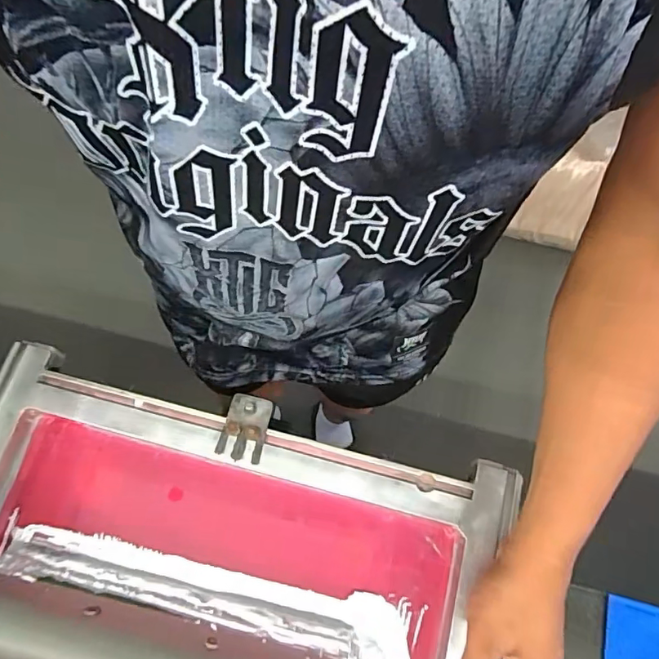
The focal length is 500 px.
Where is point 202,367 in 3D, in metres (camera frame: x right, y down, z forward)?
(-0.144, 0.044, 0.558)

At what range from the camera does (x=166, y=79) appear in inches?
7.76

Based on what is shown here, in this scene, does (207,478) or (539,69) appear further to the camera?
(207,478)

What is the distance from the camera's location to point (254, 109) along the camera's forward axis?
0.22m

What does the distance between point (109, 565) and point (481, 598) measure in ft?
0.99

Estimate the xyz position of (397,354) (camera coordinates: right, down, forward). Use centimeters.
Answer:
(7.2, 2.9, 54.8)

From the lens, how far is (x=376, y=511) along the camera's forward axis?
438 mm

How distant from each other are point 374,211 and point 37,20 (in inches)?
6.18

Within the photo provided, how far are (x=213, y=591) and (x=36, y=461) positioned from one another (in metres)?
0.21

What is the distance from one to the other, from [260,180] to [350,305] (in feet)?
0.38

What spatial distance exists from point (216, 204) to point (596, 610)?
44.9cm

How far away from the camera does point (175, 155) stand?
0.755 ft

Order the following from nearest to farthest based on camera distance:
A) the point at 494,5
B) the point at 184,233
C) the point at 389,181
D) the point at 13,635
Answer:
the point at 494,5 → the point at 389,181 → the point at 184,233 → the point at 13,635

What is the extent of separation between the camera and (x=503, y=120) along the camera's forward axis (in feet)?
0.65

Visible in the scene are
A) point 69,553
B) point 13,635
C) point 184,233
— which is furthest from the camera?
point 69,553

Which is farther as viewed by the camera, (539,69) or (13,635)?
(13,635)

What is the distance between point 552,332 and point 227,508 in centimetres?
30.5

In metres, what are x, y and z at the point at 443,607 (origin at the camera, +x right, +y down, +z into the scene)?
(0.095, 0.235, 0.415)

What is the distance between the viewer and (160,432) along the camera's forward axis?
1.443 ft

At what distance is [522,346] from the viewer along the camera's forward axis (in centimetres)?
131.3

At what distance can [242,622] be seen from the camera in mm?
373

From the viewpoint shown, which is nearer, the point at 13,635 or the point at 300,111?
the point at 300,111

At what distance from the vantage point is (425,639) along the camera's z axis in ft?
1.34
